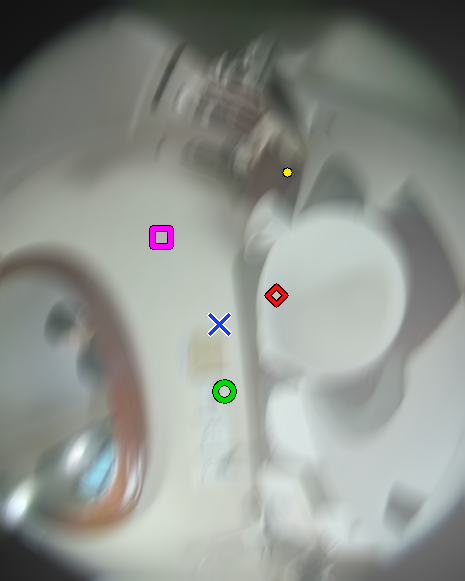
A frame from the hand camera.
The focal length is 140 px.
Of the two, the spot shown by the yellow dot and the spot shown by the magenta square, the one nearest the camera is the spot shown by the magenta square.
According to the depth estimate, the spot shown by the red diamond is 10.1 centimeters from the camera.
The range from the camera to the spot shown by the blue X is 39.0 centimeters.
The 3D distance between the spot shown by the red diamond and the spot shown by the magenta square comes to 51.1 centimeters.
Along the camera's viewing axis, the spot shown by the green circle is 29.4 centimeters out.
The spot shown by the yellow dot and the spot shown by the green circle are 127.7 centimeters apart.
